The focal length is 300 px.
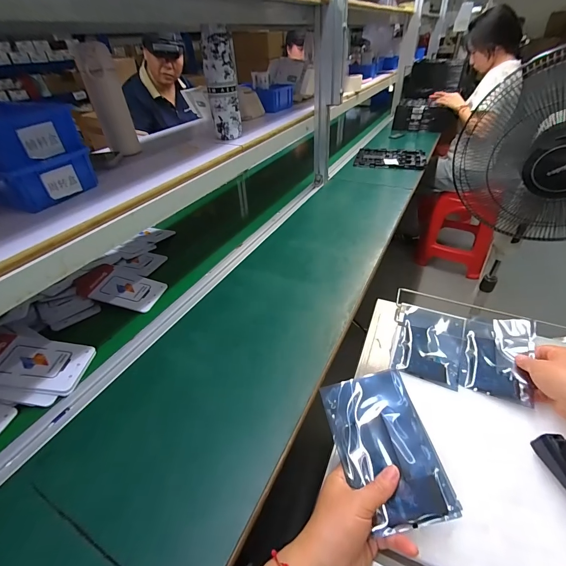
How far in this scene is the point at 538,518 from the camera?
0.328m

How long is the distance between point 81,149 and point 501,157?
66.61 inches

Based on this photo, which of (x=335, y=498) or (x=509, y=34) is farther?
(x=509, y=34)

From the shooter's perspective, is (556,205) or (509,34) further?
(509,34)

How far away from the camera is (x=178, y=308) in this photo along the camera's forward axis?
0.603 metres

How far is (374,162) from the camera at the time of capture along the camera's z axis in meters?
1.199

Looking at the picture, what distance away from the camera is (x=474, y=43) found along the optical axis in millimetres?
1296

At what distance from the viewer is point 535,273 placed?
5.813ft

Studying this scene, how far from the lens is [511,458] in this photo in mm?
370

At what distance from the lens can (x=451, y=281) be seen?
1708 millimetres

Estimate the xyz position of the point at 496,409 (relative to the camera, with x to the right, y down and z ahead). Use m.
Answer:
(0.293, 0.175, 0.417)

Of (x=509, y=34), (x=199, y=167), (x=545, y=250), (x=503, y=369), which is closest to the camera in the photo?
(x=503, y=369)

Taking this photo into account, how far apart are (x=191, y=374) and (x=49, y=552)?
0.758 ft

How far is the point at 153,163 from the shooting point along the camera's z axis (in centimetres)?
63.0

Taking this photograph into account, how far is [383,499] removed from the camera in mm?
292

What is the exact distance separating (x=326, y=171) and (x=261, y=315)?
69.2 cm

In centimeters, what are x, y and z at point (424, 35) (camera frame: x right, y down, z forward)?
(102.2, -178.1, 218.5)

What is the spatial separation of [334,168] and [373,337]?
0.827 meters

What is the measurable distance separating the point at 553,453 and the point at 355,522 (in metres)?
0.255

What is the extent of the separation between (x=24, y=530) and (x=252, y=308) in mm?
403

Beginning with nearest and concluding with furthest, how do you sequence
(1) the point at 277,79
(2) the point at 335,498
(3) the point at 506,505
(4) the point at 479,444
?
(2) the point at 335,498, (3) the point at 506,505, (4) the point at 479,444, (1) the point at 277,79

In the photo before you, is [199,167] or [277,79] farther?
[277,79]

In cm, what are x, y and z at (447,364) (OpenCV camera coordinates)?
(25.8, 12.8, 47.7)
